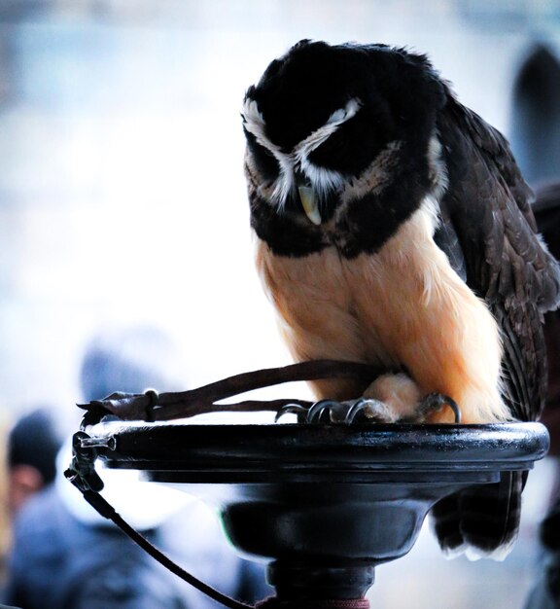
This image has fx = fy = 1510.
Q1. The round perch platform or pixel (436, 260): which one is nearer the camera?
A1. The round perch platform

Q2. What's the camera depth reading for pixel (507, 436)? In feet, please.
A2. Around 3.5 feet

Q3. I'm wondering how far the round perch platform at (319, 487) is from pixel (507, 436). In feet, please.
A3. Around 0.5 feet

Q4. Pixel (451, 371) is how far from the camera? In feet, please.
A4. Around 4.4 feet

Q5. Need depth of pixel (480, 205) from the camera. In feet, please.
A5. Around 4.5 feet

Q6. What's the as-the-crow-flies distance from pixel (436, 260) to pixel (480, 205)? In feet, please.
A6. Around 0.3 feet

